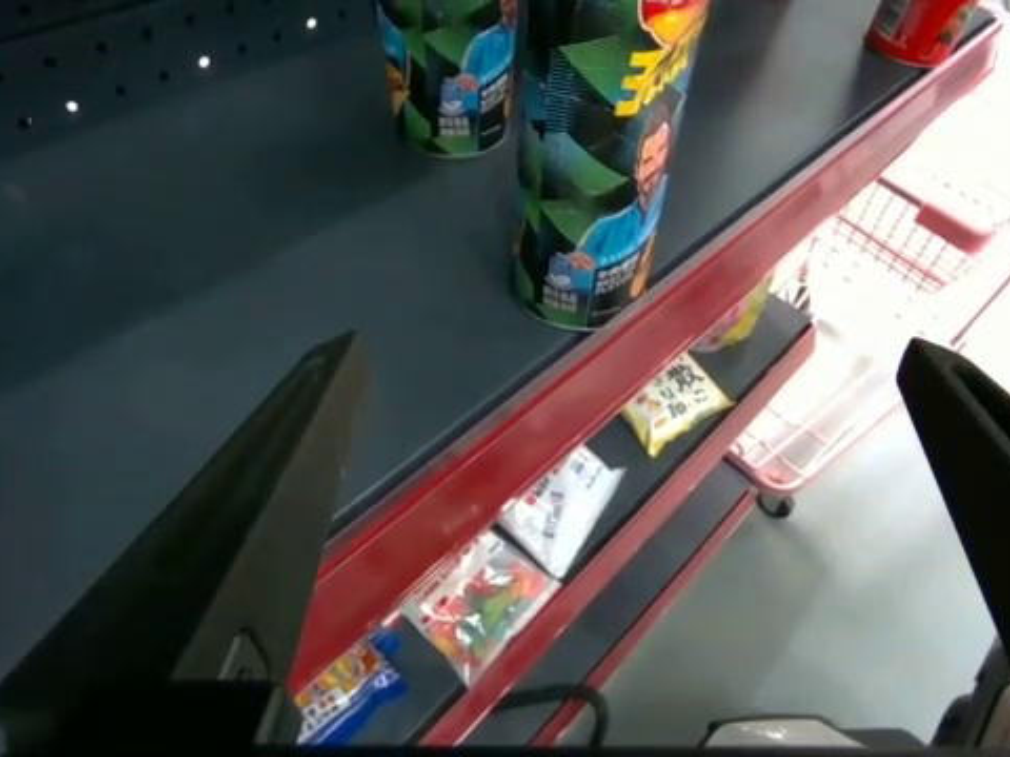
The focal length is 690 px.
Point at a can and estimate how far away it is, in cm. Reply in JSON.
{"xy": [613, 49], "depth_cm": 24.3}
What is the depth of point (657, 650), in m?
1.150
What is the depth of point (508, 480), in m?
0.310
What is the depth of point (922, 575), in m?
1.334
